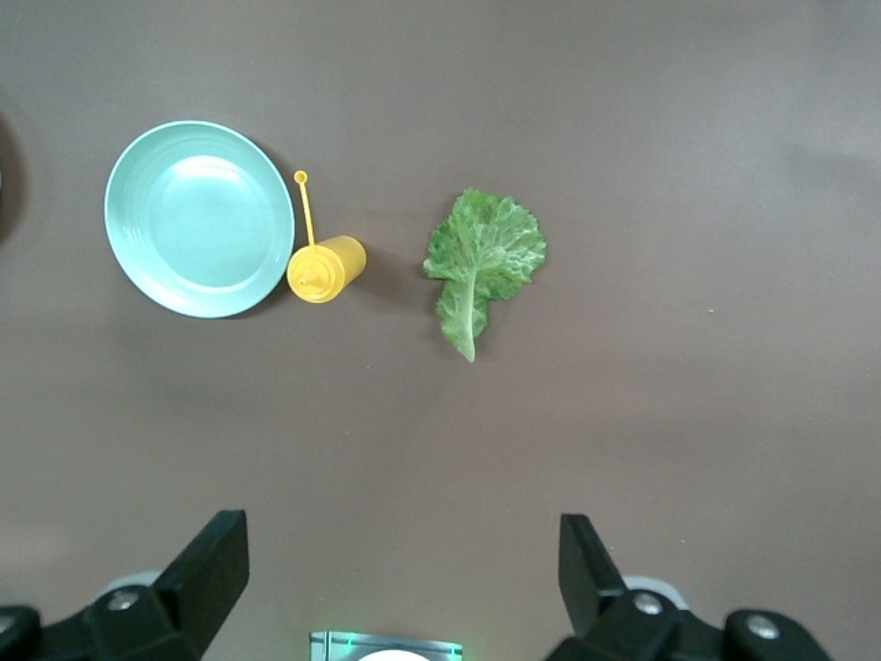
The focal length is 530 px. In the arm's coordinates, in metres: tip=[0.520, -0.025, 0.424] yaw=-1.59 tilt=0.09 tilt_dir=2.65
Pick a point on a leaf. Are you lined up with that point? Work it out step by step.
Leaf: pixel (487, 248)
Spot straight below the gripper: (445, 314)
Error right in the picture ≈ 0.046 m
Error up in the picture ≈ 0.068 m
Picture right, in the arm's axes = (cos(yaw), sin(yaw)) = (cos(-1.59), sin(-1.59)) = (-0.019, -1.000)
Picture up, in the arm's axes = (-sin(yaw), cos(yaw)) = (1.000, -0.019)
Move = error right × picture right + error up × picture up = 0.046 × (-0.019, -1.000) + 0.068 × (1.000, -0.019) = (0.067, -0.047) m
New position = tip + move = (0.520, -0.025) + (0.067, -0.047) = (0.587, -0.072) m
Length of the move = √(0.067² + (-0.047)²) = 0.082 m
Lined up (within 0.02 m)? 0.082 ≥ 0.02, so no
